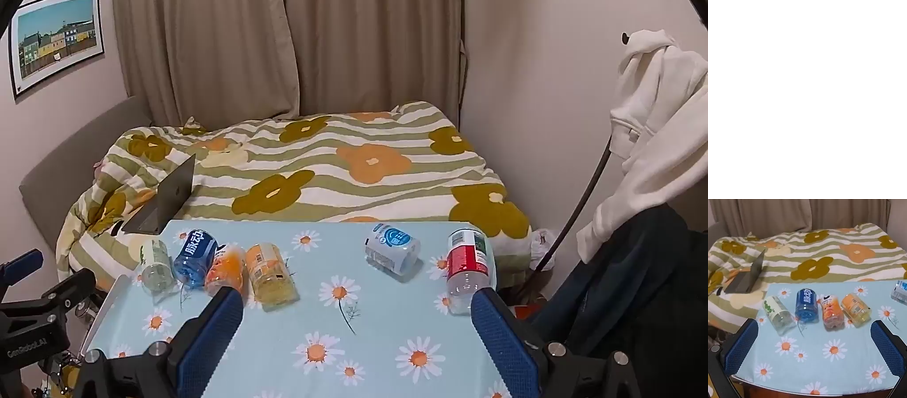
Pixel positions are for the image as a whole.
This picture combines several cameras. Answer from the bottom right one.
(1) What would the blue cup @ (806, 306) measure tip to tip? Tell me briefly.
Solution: Maybe 107 mm.
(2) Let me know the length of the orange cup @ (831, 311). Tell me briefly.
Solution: Looks like 97 mm.
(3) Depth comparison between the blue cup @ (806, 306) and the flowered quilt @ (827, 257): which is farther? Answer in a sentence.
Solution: It's the flowered quilt.
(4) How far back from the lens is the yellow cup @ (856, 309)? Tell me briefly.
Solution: Close to 350 mm.
